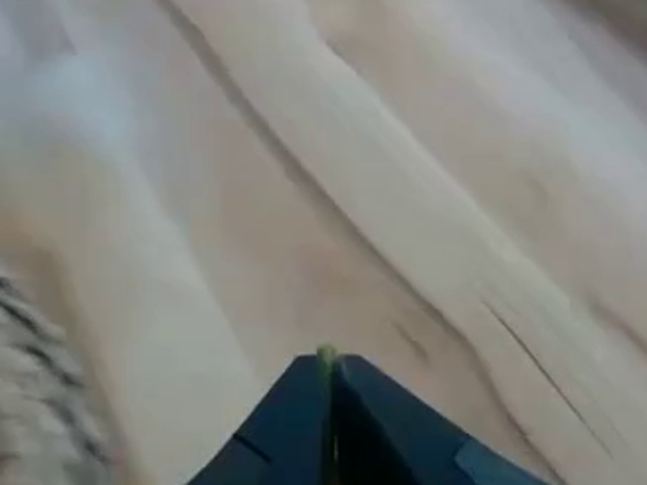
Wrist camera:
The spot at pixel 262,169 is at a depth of 24.3cm.
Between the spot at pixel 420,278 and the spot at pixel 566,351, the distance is 4.7cm.
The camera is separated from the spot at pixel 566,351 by 18.3cm.
